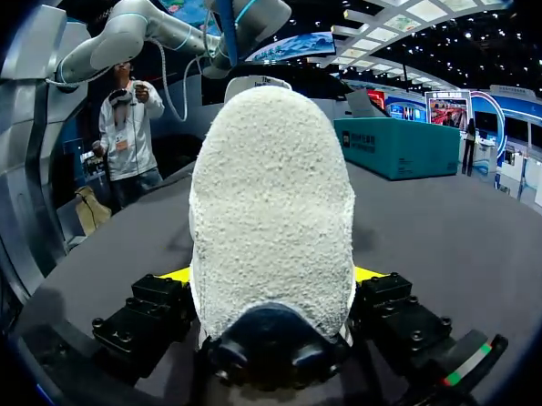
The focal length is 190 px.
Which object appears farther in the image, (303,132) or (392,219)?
(392,219)

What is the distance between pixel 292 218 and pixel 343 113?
2.874 m

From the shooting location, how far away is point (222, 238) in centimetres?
6.4

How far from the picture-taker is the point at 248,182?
0.215 ft

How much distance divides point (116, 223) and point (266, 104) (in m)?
0.370

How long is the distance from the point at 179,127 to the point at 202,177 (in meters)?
2.711

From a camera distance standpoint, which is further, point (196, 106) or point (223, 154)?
point (196, 106)

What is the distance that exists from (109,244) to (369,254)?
34.5 centimetres

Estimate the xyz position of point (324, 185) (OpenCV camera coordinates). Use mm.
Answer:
(19, -6, 68)

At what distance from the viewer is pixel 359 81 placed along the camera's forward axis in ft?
14.501

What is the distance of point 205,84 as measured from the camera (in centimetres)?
221.7

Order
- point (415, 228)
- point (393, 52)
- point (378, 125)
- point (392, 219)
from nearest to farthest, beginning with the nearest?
point (415, 228), point (392, 219), point (378, 125), point (393, 52)

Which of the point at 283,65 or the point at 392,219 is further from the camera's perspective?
the point at 283,65

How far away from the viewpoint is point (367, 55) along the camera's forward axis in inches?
160.24

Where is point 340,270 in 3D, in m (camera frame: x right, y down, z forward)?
(0.025, 0.025, 0.065)

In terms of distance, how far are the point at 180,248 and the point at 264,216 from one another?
0.605 feet

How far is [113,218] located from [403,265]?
476 millimetres

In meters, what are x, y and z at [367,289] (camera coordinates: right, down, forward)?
(0.043, 0.039, 0.072)

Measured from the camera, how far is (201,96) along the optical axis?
2.256 metres

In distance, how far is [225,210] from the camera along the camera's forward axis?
0.215 ft

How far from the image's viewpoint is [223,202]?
0.216 feet

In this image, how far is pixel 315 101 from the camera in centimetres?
235.1

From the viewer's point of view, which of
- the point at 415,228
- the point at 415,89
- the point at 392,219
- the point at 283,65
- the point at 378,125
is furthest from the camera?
the point at 415,89
